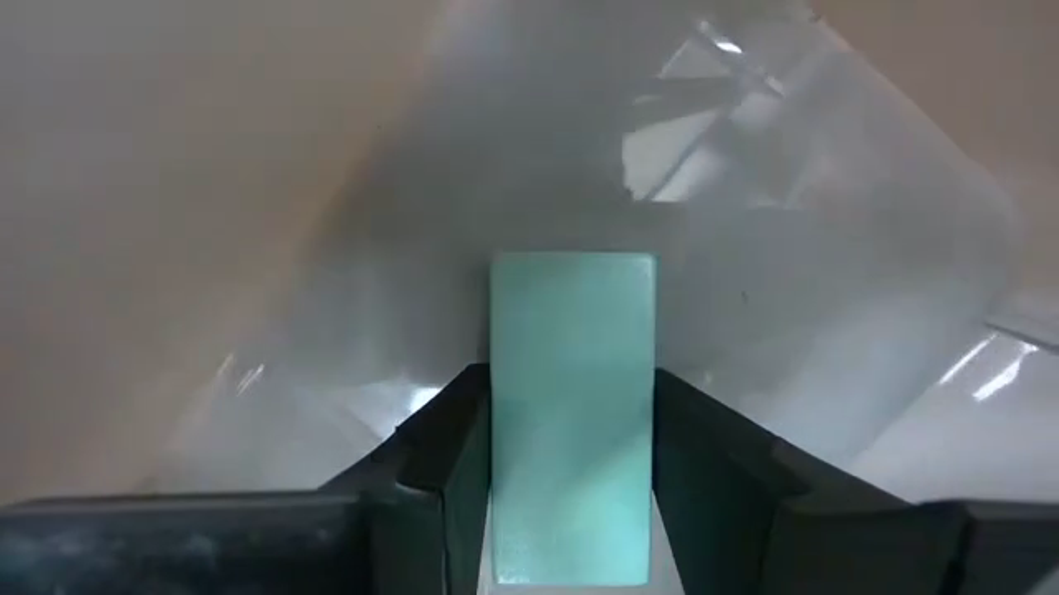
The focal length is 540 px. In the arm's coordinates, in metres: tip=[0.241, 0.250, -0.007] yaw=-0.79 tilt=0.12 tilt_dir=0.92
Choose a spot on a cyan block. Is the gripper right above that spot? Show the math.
Cyan block: at (571, 397)
Where the gripper would land: (582, 395)
Gap right in the picture ≈ -0.004 m
Gap up in the picture ≈ 0.005 m
Picture right, in the arm's axes = (cos(yaw), sin(yaw)) = (cos(-0.79), sin(-0.79)) = (0.704, -0.710)
Picture up, in the arm's axes = (-sin(yaw), cos(yaw)) = (0.710, 0.704)
Move = gap right × picture right + gap up × picture up = -0.004 × (0.704, -0.710) + 0.005 × (0.710, 0.704) = (0.001, 0.006) m
Goal = tip + move = (0.241, 0.250) + (0.001, 0.006) = (0.242, 0.256) m
Distance to move = √(0.001² + 0.006²) = 0.006 m
Lined up (within 0.02 m)? 0.006 < 0.02, so yes
